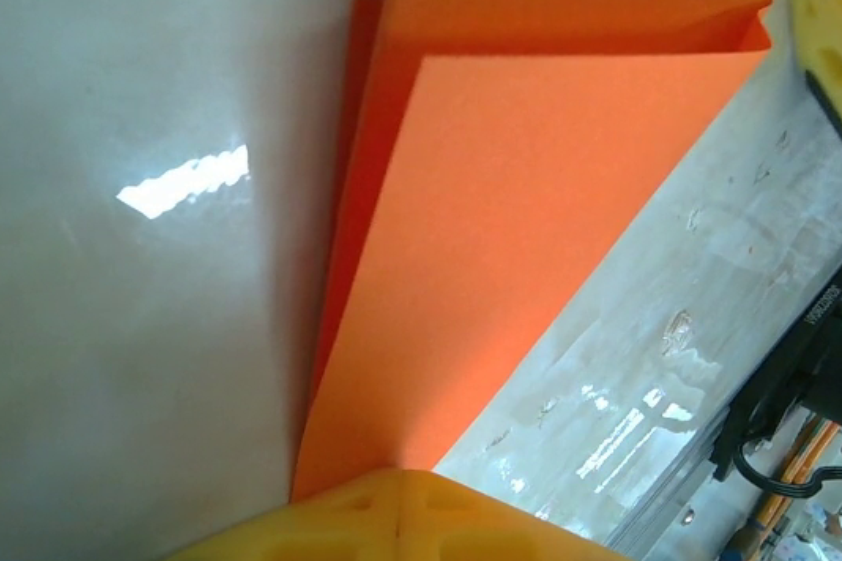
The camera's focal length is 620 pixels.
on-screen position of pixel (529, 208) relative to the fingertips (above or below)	above
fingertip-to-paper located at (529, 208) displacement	right: 0.6 inches, up: 1.8 inches, forward: 0.1 inches
